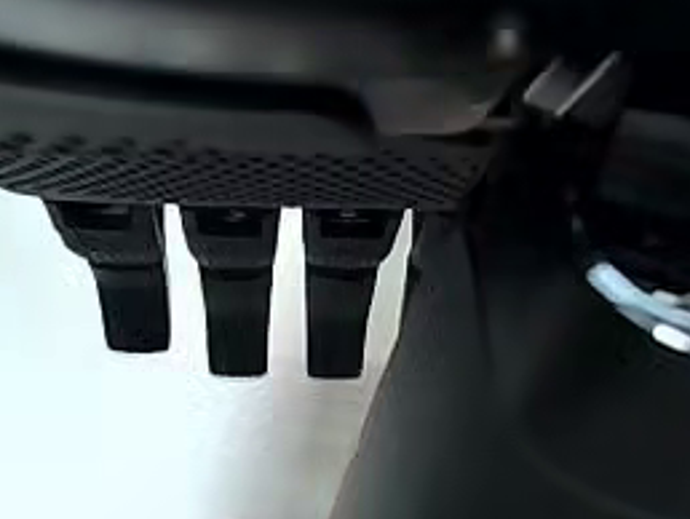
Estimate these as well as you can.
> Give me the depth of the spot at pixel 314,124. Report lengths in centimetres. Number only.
6
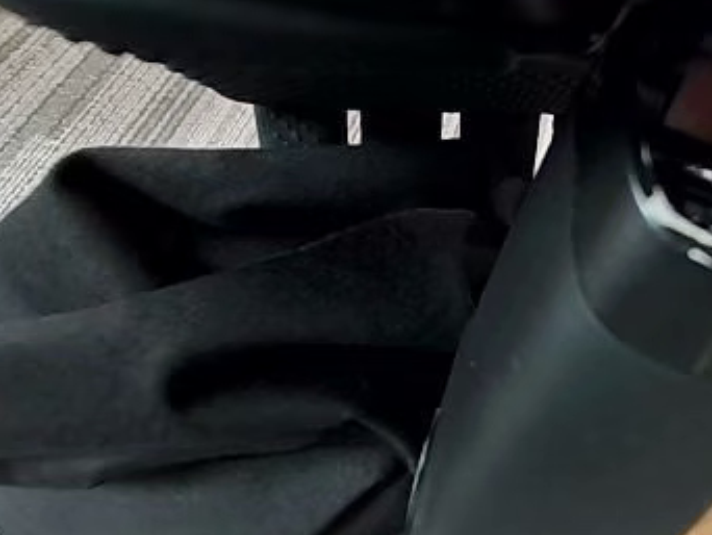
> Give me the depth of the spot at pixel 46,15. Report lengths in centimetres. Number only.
6
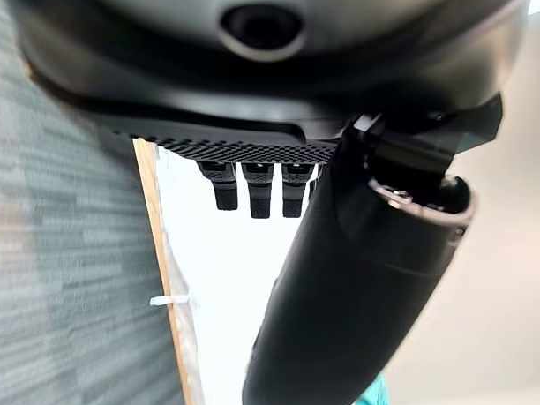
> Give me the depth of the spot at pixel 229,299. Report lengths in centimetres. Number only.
50
